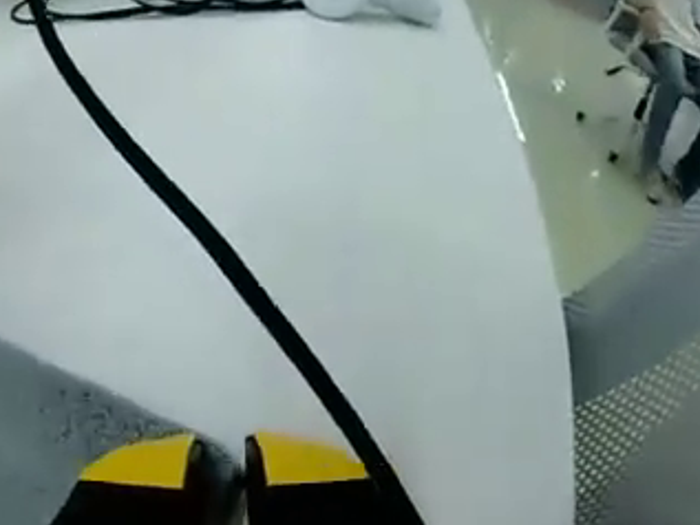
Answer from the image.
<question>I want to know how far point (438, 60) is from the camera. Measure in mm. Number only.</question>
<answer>356</answer>
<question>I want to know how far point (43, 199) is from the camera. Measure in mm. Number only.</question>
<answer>177</answer>
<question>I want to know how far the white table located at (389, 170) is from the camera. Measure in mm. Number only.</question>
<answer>237</answer>
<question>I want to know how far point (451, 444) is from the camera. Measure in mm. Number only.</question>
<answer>144</answer>
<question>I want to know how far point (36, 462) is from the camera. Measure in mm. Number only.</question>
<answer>107</answer>
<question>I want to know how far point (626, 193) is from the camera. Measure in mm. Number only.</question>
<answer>1980</answer>
